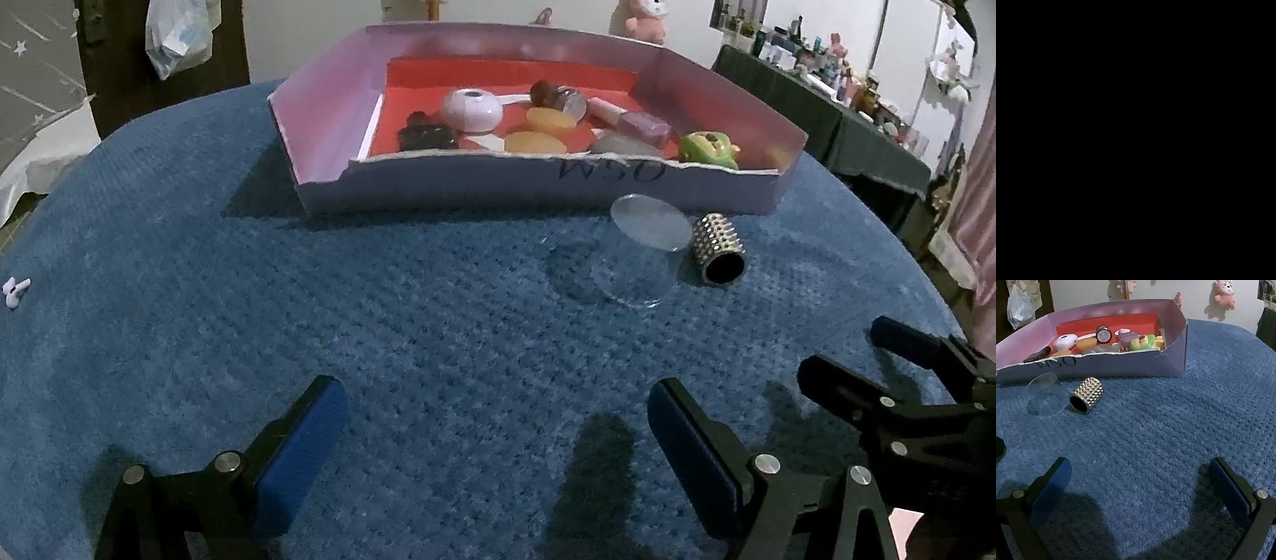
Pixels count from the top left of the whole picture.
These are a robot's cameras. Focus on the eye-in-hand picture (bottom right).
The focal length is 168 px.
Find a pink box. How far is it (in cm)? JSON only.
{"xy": [1128, 364], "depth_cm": 18.3}
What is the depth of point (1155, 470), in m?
0.115
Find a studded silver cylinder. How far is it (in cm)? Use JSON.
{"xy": [1086, 395], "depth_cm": 15.1}
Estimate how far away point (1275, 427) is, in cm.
12.9
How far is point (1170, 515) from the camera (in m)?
0.090
